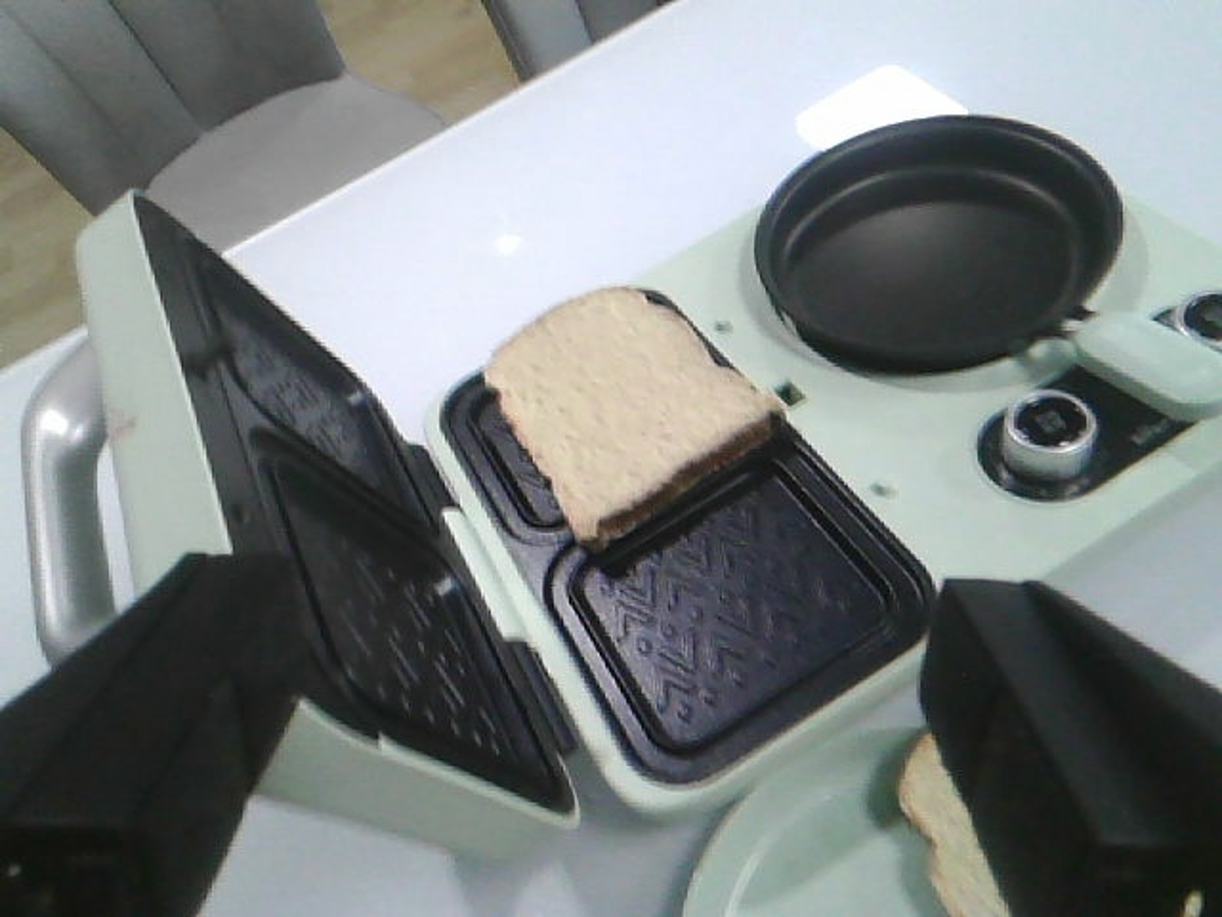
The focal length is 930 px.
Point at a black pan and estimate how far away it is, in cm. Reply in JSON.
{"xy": [940, 243], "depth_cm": 47.2}
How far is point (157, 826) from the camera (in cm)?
7.0
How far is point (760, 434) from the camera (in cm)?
41.8
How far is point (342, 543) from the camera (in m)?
0.286
